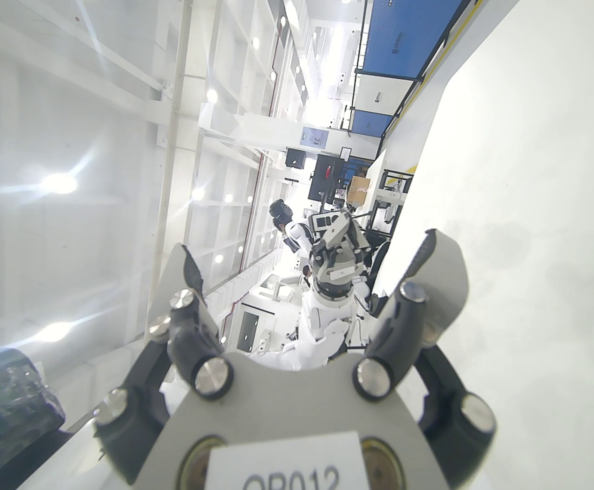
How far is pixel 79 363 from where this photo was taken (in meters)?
3.749

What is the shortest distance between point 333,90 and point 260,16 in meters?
2.602

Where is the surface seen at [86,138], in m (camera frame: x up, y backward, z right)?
(1.407, -3.029, -3.188)

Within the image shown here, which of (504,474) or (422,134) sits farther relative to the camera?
(422,134)

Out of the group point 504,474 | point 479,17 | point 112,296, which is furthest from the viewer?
point 112,296

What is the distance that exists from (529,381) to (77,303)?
17.327 feet

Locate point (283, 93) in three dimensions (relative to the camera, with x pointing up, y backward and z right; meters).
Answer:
(4.151, -6.123, -0.496)

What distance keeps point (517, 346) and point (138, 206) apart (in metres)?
5.298

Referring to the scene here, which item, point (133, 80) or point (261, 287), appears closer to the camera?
point (133, 80)

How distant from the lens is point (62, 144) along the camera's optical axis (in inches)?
109.55

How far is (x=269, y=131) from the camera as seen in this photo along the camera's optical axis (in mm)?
5173

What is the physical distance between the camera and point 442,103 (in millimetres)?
546

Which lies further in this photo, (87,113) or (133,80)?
(133,80)

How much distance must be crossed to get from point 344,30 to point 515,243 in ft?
23.136

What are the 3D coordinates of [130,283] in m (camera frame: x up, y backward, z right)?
(-1.056, -4.392, -3.651)

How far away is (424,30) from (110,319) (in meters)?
6.915

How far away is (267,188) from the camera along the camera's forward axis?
6886mm

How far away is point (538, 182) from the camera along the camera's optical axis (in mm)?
217

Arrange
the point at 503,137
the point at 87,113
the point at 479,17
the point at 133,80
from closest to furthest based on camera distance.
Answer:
the point at 503,137
the point at 479,17
the point at 87,113
the point at 133,80

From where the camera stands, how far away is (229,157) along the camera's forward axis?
5817mm

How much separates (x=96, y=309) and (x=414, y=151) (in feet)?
19.509

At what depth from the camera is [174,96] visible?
4.460 m

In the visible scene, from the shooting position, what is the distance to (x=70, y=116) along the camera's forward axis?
9.184 feet
